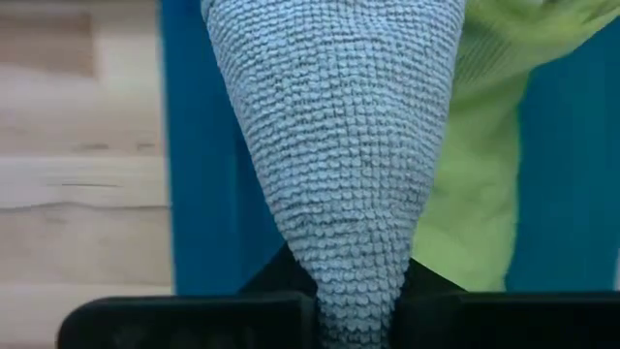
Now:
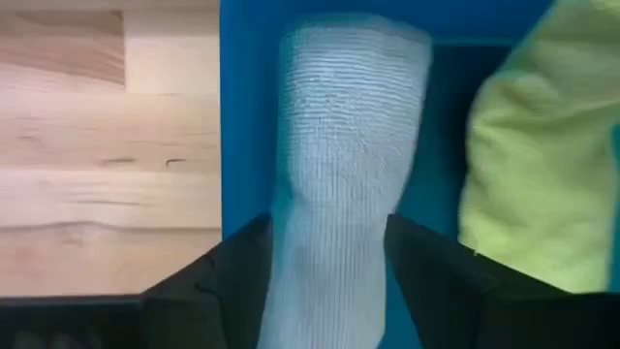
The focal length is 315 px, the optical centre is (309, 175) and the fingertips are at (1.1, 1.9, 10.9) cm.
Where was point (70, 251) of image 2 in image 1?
[57, 229]
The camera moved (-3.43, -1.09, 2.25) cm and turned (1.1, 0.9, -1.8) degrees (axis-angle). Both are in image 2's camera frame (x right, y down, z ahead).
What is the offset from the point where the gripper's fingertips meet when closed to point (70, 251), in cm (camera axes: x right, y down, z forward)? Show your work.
In image 1: (57, 229)
Lens distortion: small
With the camera's turn undone = (57, 229) rotated by (-1.1, -0.9, 1.8) degrees = (46, 228)
Disparity in x = 46 - 70 = -24 px
Pixels from centre = 46 - 309 = -263 px
Depth = (focal length * move right - pixels from centre * move ahead) / disparity = (315 * (-3.43) - (-263) * 2.25) / (-24) = (-1080.45 - (-591.75)) / (-24) = -488.7 / (-24) = 20.4 cm
Right of the camera ≈ -15.7 cm
Down from the camera ≈ 4.9 cm
Offset = (right, down, depth) - fingertips = (-15.7, 4.9, 20.4) - (1.1, 1.9, 10.9) = (-16.8, 3.0, 9.5) cm
Between the fingers? no
